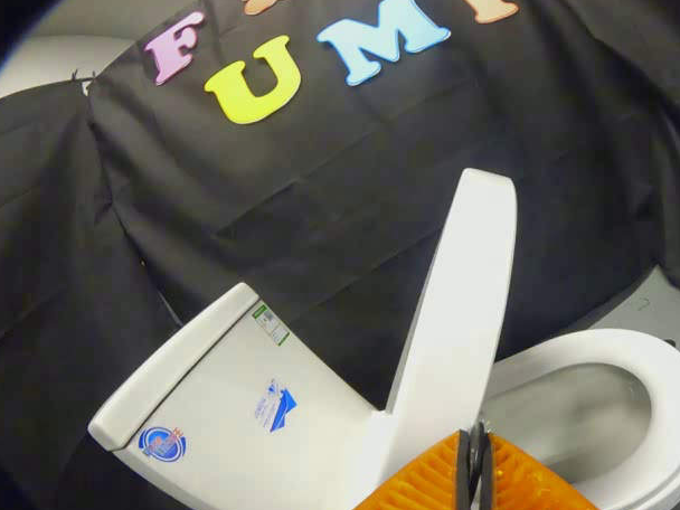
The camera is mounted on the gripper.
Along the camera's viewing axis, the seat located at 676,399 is 20.2 centimeters out.
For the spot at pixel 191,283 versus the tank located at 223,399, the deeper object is the spot at pixel 191,283.
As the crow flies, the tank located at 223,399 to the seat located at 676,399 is 47.5 centimeters.
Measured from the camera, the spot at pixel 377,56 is 103.4 centimeters away.
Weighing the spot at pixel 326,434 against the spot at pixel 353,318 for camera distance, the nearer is the spot at pixel 326,434.
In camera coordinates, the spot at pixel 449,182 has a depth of 102.5 centimeters.
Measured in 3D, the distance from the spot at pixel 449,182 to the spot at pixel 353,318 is 55.4 centimeters.
